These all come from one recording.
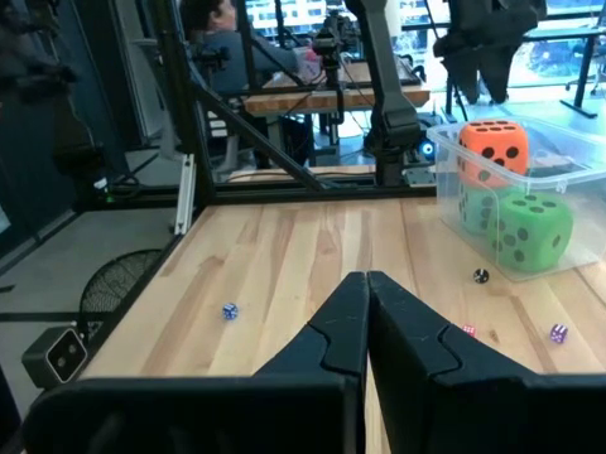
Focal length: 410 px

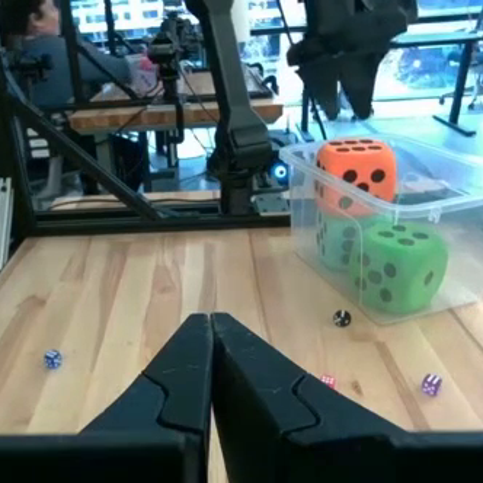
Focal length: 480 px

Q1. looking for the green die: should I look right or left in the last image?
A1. right

